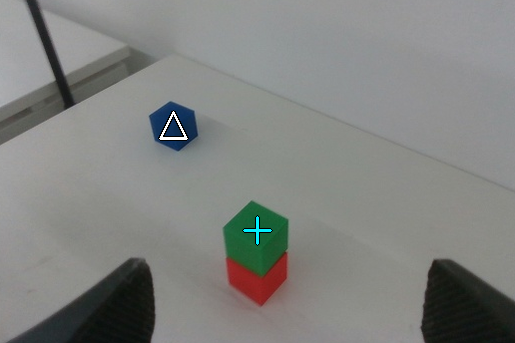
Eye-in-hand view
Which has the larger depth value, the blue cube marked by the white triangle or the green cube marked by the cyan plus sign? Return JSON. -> {"value": "blue cube"}
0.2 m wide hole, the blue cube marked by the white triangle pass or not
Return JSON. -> {"value": true}
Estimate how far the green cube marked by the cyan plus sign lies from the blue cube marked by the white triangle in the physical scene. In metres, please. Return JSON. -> {"value_m": 0.279}
